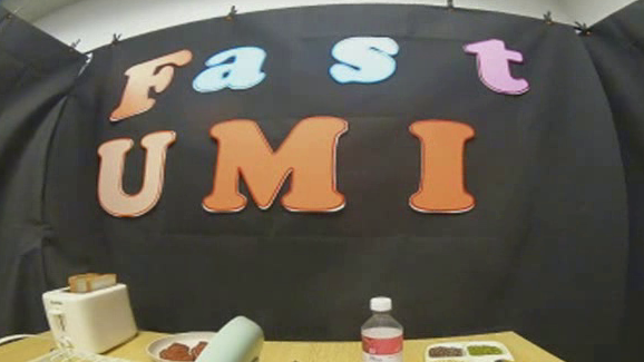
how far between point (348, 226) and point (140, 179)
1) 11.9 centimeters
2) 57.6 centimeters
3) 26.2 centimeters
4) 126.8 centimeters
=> 2
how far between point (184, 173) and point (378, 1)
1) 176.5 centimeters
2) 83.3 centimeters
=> 2
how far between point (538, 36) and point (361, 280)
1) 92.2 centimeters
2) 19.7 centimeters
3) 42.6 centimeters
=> 1
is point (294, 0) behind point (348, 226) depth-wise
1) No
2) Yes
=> 2
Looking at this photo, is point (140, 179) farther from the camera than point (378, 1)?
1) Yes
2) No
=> 2
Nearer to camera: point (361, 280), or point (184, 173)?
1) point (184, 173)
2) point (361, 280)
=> 2
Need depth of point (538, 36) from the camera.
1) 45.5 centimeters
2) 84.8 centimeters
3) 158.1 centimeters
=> 2
